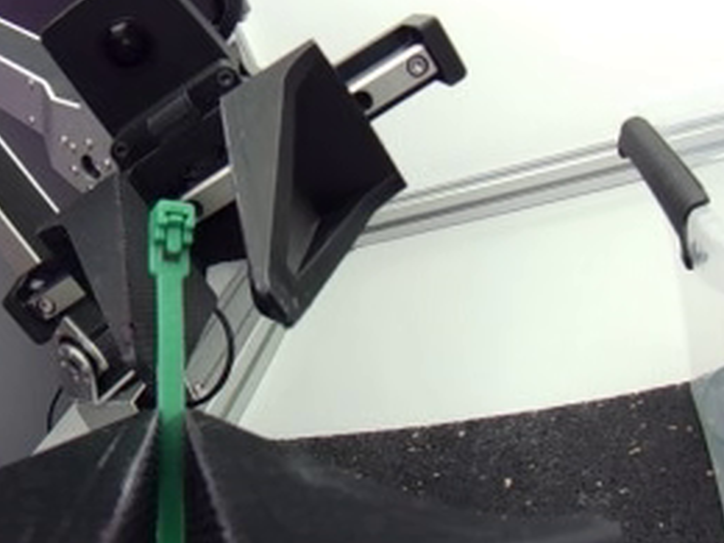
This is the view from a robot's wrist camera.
Q1. Compute the depth of the spot at pixel (510, 90) in camera coordinates.
(a) 27.3 in (b) 12.7 in (c) 5.9 in
A1. (a) 27.3 in

Q2. How much distance separates the camera from the spot at pixel (368, 394)?
(a) 8.1 in (b) 19.9 in (c) 12.7 in (d) 5.1 in
A2. (b) 19.9 in

Q3. distance from camera to the spot at pixel (438, 424)?
(a) 16.8 in (b) 36.7 in
A3. (a) 16.8 in

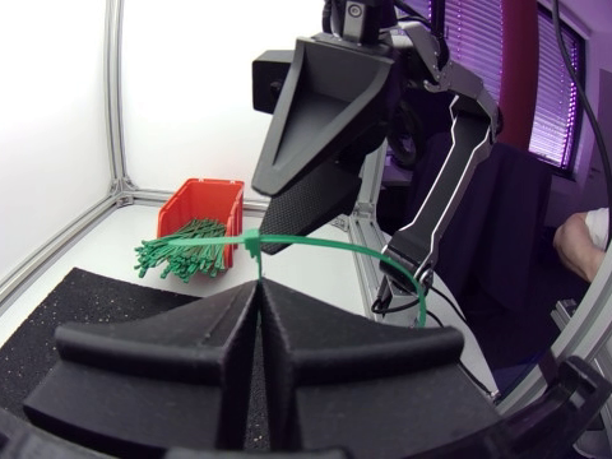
Q4. Compute the depth of the red box @ (204, 204) in camera coordinates.
(a) 38.3 in (b) 18.9 in (c) 26.9 in
A4. (c) 26.9 in

Q5. How much distance separates the camera from the spot at pixel (418, 180)?
(a) 37.2 in (b) 68.1 in
A5. (a) 37.2 in

Q6. distance from camera to the spot at pixel (324, 281)?
(a) 3.0 in (b) 5.8 in (c) 11.6 in (d) 22.9 in
A6. (d) 22.9 in

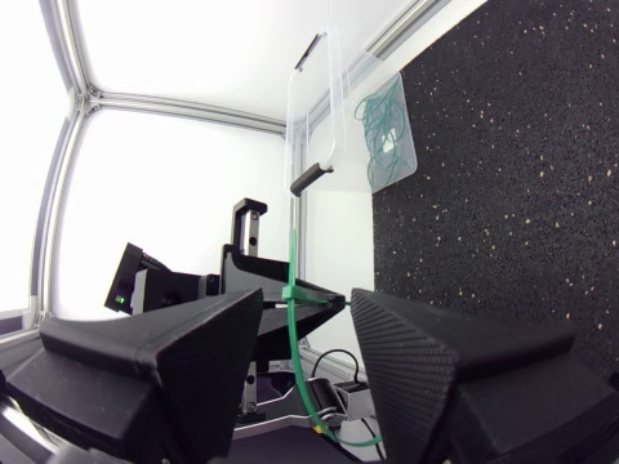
Q7. Compute the depth of the spot at pixel (255, 14) in camera coordinates.
(a) 19.6 in (b) 44.7 in (c) 29.6 in (d) 67.4 in
A7. (a) 19.6 in

Q8. How much distance separates the camera from the spot at pixel (81, 264)?
(a) 13.4 in (b) 24.8 in
A8. (b) 24.8 in

Q9. distance from camera to the spot at pixel (412, 142)?
(a) 18.5 in (b) 12.5 in (c) 40.5 in (d) 27.4 in
A9. (a) 18.5 in

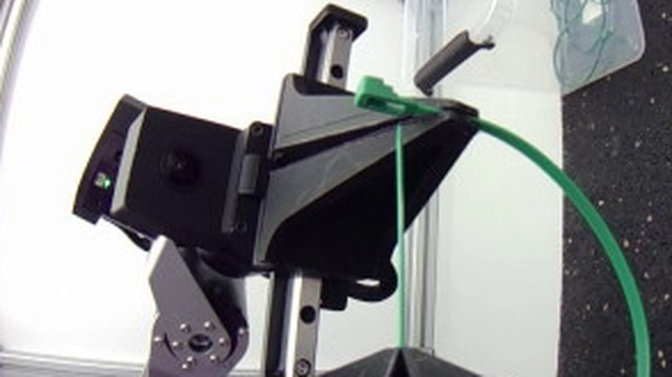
Q10. Compute the depth of the spot at pixel (412, 51) in camera coordinates.
(a) 32.1 in (b) 7.8 in (c) 12.5 in (d) 20.0 in
A10. (d) 20.0 in

Q11. How much distance separates the camera from the spot at pixel (659, 129)?
(a) 111.3 in (b) 57.0 in (c) 15.0 in (d) 29.2 in
A11. (c) 15.0 in

Q12. distance from camera to the spot at pixel (664, 250)?
(a) 14.3 in (b) 6.6 in
A12. (a) 14.3 in

